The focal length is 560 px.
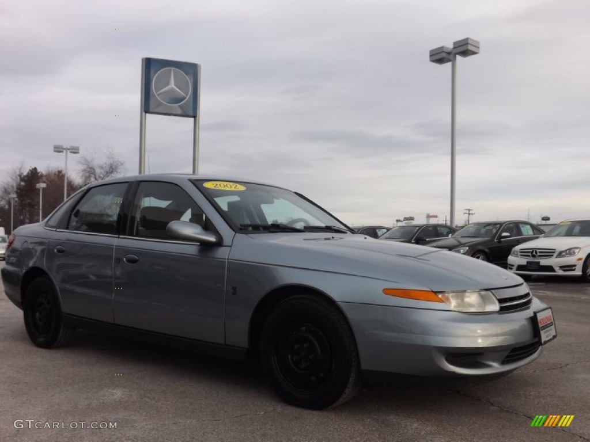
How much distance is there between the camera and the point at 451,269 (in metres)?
3.47

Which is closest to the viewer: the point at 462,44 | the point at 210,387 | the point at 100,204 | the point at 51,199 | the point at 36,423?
the point at 36,423

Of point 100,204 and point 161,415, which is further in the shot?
point 100,204

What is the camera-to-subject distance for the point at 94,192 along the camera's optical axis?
17.0 feet

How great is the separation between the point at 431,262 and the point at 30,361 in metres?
3.45

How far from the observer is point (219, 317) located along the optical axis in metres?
3.78

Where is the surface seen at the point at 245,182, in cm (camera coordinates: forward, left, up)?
(477, 43, 33)

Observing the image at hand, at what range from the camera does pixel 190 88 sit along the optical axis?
47.7 ft

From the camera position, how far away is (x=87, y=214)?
16.6 feet

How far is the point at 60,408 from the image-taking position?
3.51m

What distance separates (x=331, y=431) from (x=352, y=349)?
1.53ft

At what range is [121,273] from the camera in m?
4.38

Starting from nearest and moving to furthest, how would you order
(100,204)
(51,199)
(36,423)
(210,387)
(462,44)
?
1. (36,423)
2. (210,387)
3. (100,204)
4. (462,44)
5. (51,199)

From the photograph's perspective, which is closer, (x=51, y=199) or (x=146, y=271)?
(x=146, y=271)

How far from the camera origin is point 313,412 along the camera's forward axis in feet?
11.1

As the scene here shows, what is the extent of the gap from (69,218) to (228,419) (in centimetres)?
284

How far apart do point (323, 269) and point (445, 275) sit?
727mm

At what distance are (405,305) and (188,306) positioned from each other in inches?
62.7

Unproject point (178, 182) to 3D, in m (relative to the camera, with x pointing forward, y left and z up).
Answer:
(4.41, 0.92, 0.31)

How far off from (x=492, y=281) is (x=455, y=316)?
498 millimetres

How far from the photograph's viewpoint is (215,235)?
3895 millimetres

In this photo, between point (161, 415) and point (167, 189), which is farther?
point (167, 189)

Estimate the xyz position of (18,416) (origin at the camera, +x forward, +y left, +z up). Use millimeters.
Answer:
(3377, 1671, -1183)
